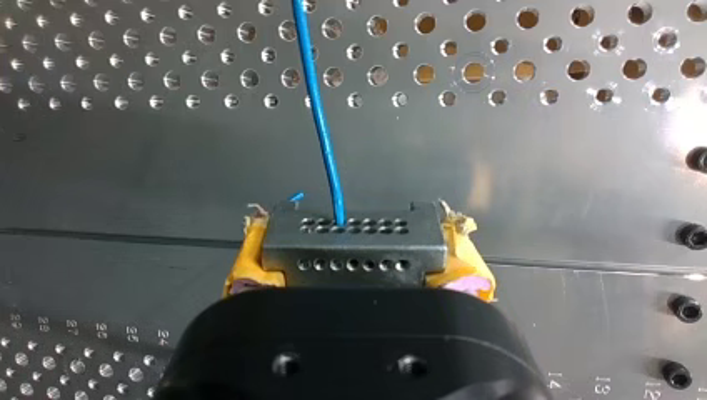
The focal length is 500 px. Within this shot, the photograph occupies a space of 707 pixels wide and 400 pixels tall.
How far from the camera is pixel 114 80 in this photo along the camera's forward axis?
0.25 metres

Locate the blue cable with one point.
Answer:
[320,124]

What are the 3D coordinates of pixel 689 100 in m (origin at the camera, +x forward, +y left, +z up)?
(0.190, -0.126, 0.043)

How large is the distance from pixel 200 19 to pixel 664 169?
0.21 meters

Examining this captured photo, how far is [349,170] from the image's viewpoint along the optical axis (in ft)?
0.75

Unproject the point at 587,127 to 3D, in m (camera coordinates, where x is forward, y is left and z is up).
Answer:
(0.200, -0.092, 0.034)

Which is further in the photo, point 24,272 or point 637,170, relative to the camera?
point 24,272

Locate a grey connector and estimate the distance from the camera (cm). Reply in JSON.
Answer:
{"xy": [350, 225], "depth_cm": 12.5}

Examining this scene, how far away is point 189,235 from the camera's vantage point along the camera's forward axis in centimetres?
25.7

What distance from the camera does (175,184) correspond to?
253mm

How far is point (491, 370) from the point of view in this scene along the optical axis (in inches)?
2.93

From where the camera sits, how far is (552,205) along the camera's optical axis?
0.21 m

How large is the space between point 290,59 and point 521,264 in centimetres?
13.6

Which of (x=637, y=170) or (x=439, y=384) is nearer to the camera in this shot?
(x=439, y=384)

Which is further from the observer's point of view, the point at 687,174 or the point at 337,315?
the point at 687,174

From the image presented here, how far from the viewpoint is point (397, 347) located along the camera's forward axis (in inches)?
3.05

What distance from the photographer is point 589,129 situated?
0.20 metres

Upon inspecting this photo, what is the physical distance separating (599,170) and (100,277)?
0.25 m

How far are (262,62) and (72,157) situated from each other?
0.12 metres
